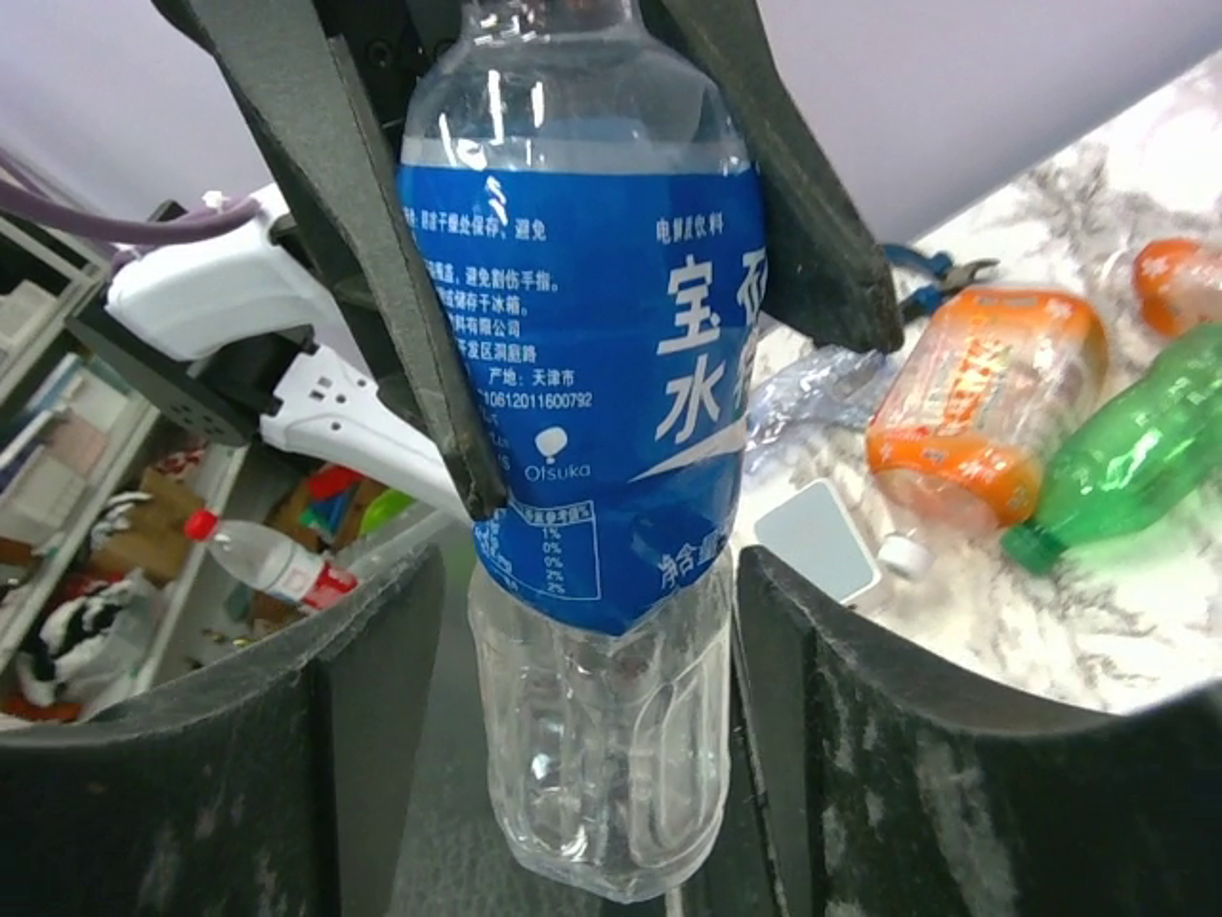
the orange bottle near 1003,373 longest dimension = 0.16 meters
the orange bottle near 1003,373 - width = 0.11 meters
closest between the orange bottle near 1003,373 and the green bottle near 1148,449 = The green bottle
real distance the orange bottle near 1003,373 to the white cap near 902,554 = 0.13 meters
